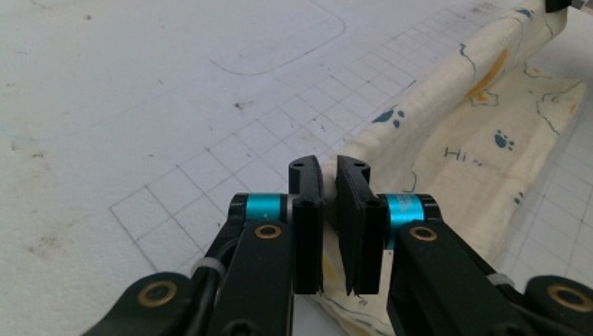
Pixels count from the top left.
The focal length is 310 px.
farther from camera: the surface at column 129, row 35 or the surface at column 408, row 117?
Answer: the surface at column 129, row 35
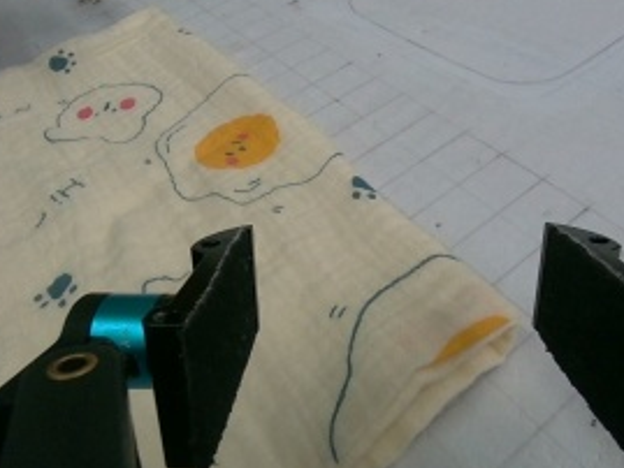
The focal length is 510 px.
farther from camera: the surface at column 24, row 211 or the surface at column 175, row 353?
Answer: the surface at column 24, row 211
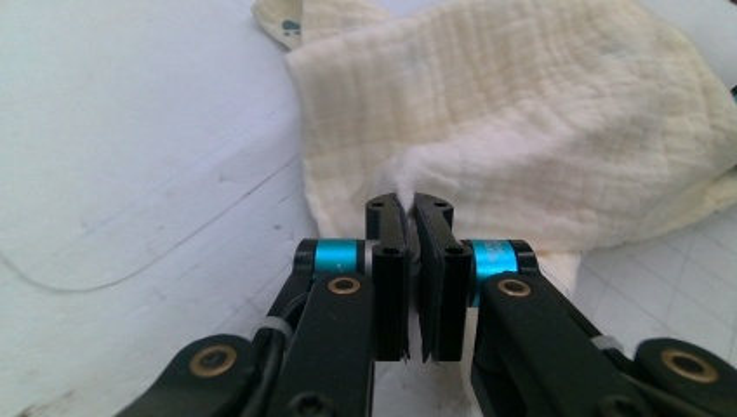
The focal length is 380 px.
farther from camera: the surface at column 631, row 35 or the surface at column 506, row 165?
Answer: the surface at column 631, row 35
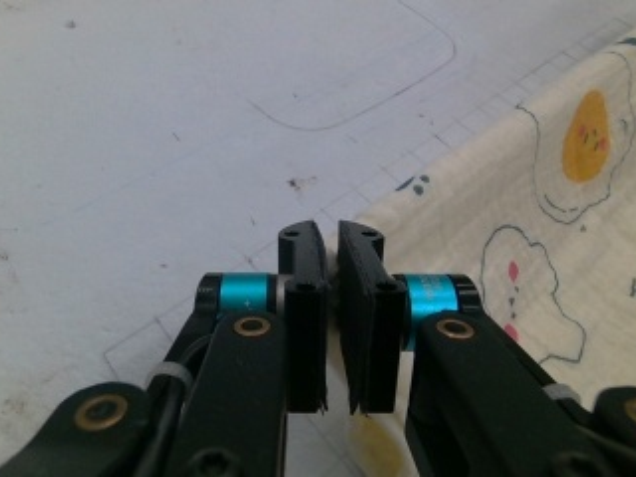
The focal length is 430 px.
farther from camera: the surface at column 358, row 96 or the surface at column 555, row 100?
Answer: the surface at column 358, row 96
